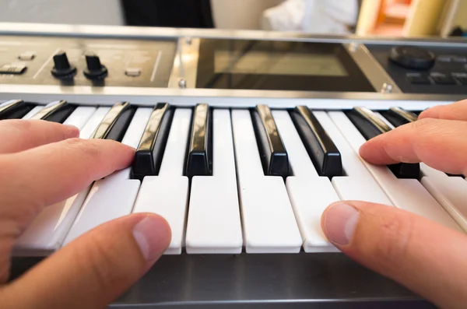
Quick one: the dark display panel at 279,67 or the lcd display screen at 278,63, which is bigger?
1. the lcd display screen
2. the dark display panel
2
What is the distance between the camera and the lcd display screen at 278,63?
1. 261 mm
2. 393 mm
2
